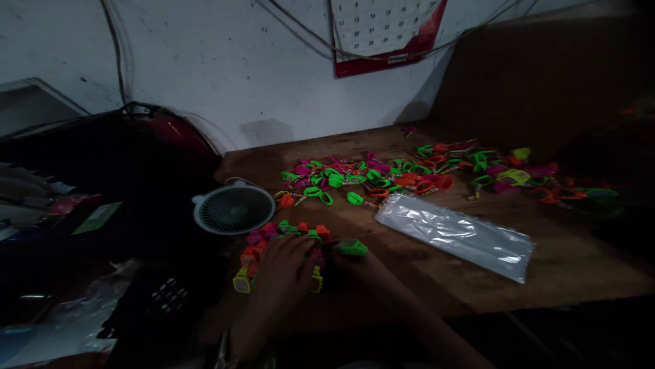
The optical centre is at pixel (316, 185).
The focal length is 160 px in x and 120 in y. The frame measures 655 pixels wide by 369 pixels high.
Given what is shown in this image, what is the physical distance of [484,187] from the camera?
458mm

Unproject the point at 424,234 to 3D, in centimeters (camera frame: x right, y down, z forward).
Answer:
(25.6, 15.4, 38.4)

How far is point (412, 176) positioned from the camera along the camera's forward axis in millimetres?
508

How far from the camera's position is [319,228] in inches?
12.93

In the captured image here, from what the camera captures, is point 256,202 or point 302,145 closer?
point 256,202

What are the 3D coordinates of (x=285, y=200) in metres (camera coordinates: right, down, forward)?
(-0.097, 0.062, 0.512)

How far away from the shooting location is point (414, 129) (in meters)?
0.784

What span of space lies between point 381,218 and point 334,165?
283 mm

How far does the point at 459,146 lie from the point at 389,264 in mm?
612

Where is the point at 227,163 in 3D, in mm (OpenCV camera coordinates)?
(-438, -147, 799)

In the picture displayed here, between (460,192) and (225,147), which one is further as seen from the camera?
(225,147)

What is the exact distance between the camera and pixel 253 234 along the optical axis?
0.352 meters

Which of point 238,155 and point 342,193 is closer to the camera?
point 342,193

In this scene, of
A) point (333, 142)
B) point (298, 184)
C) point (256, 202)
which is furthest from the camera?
point (333, 142)

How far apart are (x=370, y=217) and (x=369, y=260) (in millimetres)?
176

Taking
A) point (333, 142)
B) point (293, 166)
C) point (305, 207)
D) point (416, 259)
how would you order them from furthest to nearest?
point (333, 142), point (293, 166), point (305, 207), point (416, 259)

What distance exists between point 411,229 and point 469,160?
404 millimetres

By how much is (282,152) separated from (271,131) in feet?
0.544

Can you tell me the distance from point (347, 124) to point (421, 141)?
1.203ft

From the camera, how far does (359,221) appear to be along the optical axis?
0.440 m

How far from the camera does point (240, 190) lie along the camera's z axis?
0.405 metres

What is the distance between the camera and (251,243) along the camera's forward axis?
0.348 meters

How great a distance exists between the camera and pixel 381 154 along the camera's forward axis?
26.70 inches
